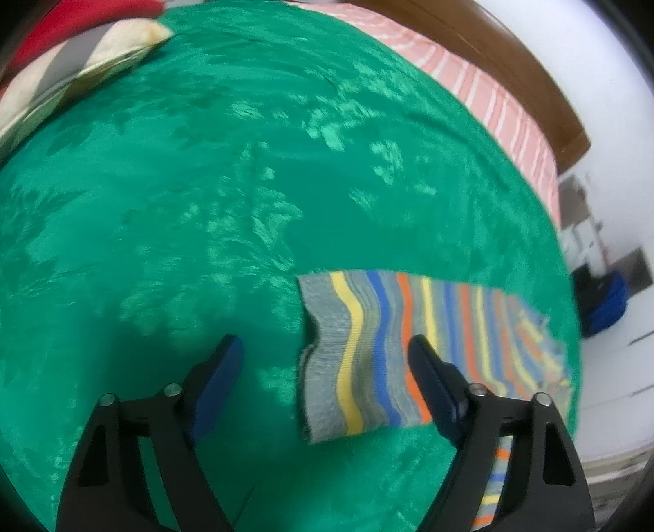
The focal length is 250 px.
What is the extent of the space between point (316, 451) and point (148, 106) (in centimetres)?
26.3

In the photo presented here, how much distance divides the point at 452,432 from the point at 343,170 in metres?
0.186

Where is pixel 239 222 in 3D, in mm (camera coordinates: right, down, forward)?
(-48, -27, 136)

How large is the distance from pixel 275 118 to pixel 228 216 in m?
0.108

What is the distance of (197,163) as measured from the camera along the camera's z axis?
13.6 centimetres

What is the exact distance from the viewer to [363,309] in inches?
5.63

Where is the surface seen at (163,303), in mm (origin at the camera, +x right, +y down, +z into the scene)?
(-77, 16, 103)

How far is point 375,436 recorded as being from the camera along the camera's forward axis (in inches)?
4.86

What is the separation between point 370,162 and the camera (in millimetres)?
212

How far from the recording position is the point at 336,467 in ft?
0.353

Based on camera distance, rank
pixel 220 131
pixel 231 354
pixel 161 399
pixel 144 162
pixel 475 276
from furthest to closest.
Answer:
pixel 475 276
pixel 220 131
pixel 144 162
pixel 231 354
pixel 161 399

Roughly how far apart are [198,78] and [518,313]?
45.9 centimetres

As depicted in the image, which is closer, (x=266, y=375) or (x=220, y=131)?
(x=266, y=375)

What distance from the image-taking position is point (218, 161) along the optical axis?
5.64 inches

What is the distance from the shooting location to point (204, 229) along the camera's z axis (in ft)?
0.411

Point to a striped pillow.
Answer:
[74, 74]

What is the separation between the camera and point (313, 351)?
0.123 meters

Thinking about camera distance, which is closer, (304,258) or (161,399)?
(161,399)
